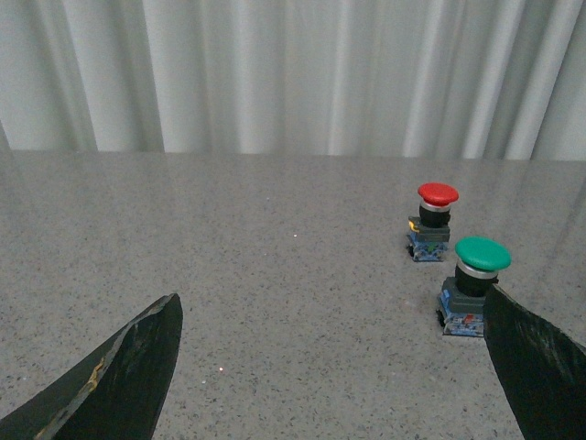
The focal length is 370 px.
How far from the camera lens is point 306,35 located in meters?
0.597

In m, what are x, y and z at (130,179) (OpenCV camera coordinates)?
(-0.254, -0.072, 0.570)

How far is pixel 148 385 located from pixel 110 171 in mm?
595

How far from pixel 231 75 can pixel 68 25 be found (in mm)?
263

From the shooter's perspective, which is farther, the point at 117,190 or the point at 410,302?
the point at 117,190

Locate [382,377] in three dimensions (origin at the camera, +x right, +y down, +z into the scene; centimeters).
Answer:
(6.3, 10.7, 25.7)

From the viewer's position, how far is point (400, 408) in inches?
9.31

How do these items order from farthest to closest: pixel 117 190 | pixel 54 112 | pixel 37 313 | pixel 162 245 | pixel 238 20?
pixel 54 112 → pixel 238 20 → pixel 117 190 → pixel 162 245 → pixel 37 313

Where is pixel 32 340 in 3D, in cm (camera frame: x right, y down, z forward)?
(-20.3, 9.0, 28.2)

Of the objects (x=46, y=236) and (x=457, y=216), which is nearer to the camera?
(x=46, y=236)

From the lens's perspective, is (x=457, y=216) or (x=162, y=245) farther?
(x=457, y=216)

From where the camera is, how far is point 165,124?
2.132 ft

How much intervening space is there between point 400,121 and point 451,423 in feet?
1.768

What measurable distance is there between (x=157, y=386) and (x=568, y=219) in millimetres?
550

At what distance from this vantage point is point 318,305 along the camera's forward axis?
0.322m

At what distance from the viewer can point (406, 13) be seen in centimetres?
57.8

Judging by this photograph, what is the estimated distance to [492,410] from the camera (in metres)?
0.236

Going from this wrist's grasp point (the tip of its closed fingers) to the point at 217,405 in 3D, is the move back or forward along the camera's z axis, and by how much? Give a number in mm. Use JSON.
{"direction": "forward", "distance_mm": 135}

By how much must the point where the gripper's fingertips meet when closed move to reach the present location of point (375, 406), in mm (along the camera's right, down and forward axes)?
(46, 97, 136)

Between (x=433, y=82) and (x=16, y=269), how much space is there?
2.108 feet

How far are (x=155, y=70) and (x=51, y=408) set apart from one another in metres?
0.644

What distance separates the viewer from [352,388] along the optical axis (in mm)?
249

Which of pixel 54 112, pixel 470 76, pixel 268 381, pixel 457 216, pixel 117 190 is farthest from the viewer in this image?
pixel 54 112

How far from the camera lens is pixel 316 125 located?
2.180 ft

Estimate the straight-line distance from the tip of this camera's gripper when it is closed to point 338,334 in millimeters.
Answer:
204

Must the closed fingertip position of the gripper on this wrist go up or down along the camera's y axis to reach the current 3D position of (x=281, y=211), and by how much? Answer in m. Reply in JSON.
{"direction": "up", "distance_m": 0.040}

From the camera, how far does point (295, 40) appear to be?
60.2 cm
